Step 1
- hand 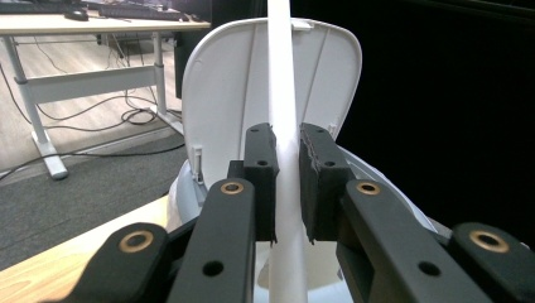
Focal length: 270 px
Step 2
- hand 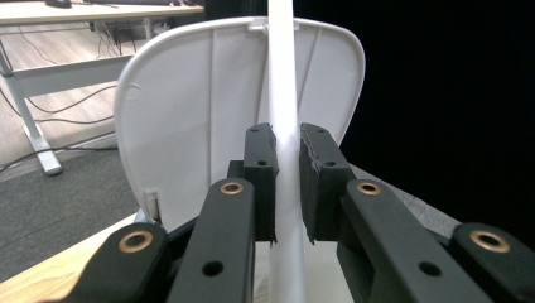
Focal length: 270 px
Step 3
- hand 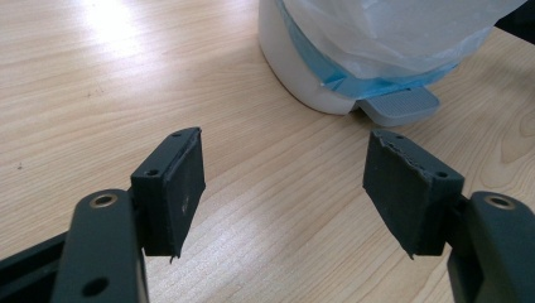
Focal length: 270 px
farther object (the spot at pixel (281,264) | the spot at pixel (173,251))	The spot at pixel (281,264).
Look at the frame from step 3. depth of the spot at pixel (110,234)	0.06 m.
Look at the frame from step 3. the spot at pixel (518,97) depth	0.31 m.
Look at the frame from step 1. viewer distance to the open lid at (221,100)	0.21 m.
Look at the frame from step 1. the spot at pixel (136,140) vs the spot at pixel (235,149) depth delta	1.54 m.
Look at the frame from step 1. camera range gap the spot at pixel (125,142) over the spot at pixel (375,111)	0.66 m.
